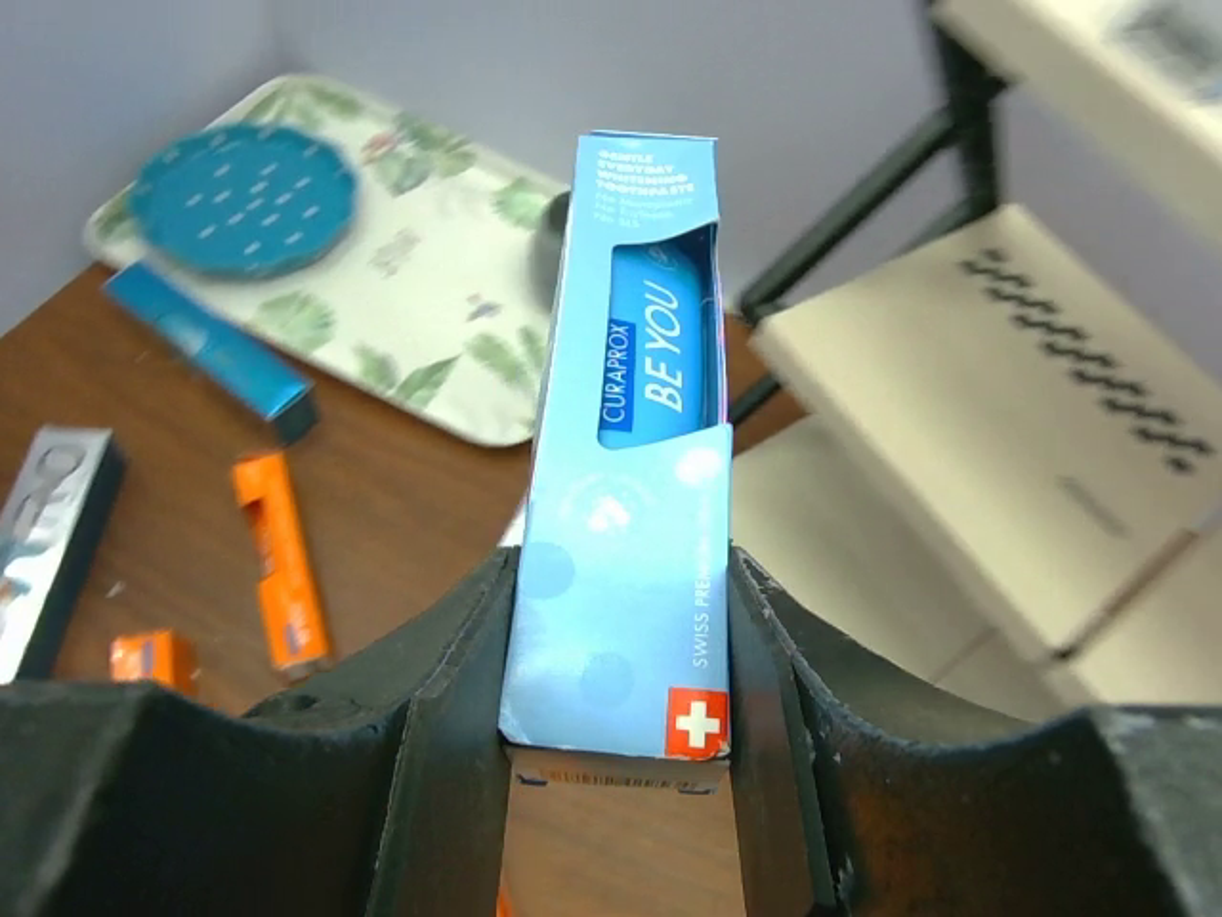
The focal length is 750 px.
Give your best guess for how wide the blue carton at pixel (617, 667) is. I need it in cm. Answer: 3.6 cm
Depth comparison between the orange carton at pixel (159, 654) and the blue carton at pixel (617, 667): which is farther? Answer: the orange carton
distance from camera to the shelf board at pixel (1024, 415)? I need it in cm. Answer: 43.3 cm
Can you estimate how far the shelf board at pixel (1024, 415) is from the orange carton at pixel (159, 654)? I need it in cm. Answer: 55.1 cm
